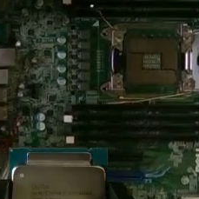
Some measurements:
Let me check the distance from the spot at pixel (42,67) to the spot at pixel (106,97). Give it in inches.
roughly 2.9 inches
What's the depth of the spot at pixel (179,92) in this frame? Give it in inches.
roughly 14.7 inches
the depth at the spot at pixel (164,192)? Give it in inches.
roughly 14.7 inches
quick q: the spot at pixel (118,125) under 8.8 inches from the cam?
no
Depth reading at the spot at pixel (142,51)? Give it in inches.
roughly 14.4 inches
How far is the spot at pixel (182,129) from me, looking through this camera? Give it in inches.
roughly 14.7 inches
